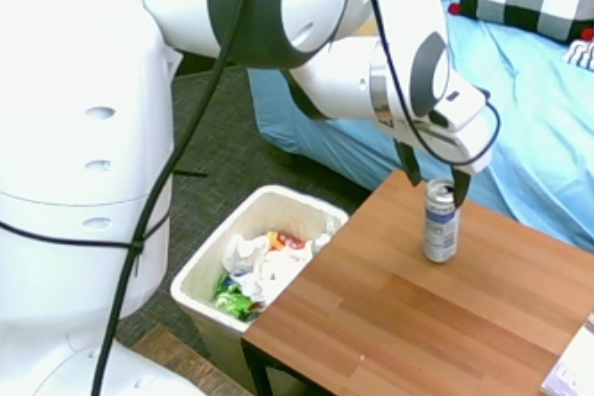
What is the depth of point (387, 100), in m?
0.795
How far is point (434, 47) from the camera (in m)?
0.797
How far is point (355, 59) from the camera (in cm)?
79.7
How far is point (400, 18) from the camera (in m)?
0.802
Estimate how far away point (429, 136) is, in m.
0.965
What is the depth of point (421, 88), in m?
0.784
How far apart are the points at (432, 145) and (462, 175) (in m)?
0.061
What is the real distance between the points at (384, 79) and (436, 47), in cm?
7.2
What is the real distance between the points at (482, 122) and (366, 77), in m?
0.193
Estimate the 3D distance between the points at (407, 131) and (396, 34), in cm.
22.0
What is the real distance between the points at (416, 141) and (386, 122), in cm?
6.0
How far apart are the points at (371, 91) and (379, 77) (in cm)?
1.9
